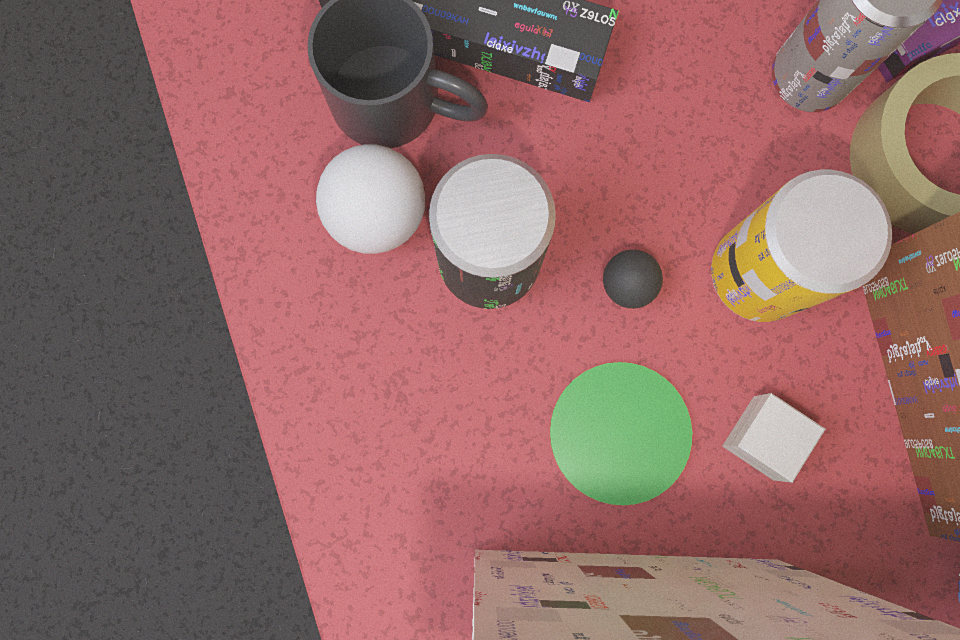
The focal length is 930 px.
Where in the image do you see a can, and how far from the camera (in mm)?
(803, 247), 480 mm

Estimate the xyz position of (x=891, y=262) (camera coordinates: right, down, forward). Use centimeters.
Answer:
(24.6, -3.4, 55.6)

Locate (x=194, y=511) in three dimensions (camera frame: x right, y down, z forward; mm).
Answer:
(-384, 258, 1255)

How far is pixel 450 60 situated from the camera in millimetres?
621

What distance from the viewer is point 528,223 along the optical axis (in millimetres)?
482

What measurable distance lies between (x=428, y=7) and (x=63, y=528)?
3.198 feet

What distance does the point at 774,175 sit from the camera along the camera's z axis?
61.1cm

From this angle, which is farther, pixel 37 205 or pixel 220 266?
pixel 37 205

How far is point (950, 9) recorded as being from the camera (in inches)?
23.17

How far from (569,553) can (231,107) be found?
1.187 ft

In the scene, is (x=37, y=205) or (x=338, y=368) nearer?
(x=338, y=368)

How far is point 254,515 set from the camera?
1.25 meters

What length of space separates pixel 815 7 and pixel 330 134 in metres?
0.31

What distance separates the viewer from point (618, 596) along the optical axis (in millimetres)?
412

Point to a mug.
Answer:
(381,67)

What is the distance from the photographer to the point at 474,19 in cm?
58.2

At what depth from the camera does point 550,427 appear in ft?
1.92

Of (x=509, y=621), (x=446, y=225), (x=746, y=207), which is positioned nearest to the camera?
(x=509, y=621)

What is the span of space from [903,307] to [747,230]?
0.12 m
